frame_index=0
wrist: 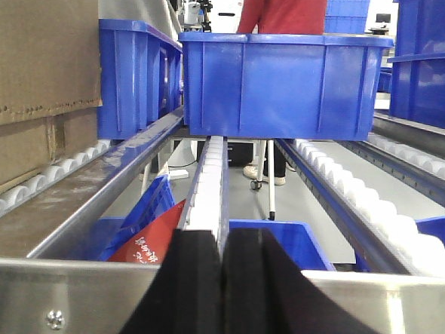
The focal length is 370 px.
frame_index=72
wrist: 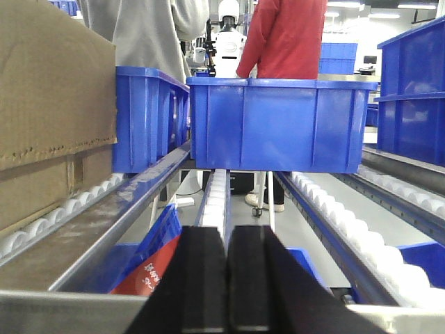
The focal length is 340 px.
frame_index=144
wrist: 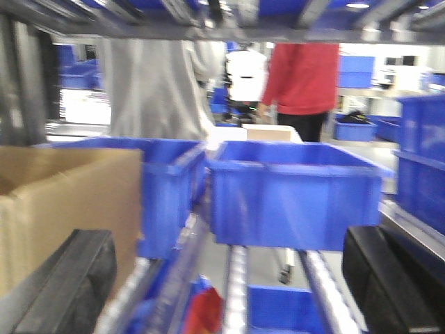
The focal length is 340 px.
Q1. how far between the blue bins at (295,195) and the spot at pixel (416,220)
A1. 38.4 centimeters

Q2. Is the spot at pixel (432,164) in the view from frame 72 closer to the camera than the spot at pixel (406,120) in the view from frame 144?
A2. yes

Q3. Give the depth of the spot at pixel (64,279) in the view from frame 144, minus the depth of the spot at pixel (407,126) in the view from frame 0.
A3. -61.2 centimeters

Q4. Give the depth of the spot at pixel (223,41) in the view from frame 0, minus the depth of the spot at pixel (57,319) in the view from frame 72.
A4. 44.5 centimeters

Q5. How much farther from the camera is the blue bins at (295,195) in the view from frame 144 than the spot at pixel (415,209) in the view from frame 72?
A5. 19.0 centimeters

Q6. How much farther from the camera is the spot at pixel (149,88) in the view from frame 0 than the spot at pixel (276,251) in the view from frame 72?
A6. 51.1 centimeters

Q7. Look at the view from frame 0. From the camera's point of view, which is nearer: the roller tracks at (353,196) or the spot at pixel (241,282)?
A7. the spot at pixel (241,282)

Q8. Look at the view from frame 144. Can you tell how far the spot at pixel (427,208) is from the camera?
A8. 80.3 centimeters

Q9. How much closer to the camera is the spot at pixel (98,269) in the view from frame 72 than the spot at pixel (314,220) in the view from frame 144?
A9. 39.9 centimeters

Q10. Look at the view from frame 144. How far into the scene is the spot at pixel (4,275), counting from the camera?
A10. 27.8 centimeters

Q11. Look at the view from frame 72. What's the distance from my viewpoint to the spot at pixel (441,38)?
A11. 73.9 centimeters

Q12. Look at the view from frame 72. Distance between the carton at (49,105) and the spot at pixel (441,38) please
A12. 77.9 centimeters

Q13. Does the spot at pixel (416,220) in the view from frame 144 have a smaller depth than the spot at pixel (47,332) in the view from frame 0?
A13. no

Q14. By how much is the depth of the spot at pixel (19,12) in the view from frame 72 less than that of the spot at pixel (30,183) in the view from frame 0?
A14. 6.4 centimeters

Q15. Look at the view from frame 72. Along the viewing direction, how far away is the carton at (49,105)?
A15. 34.4 centimeters

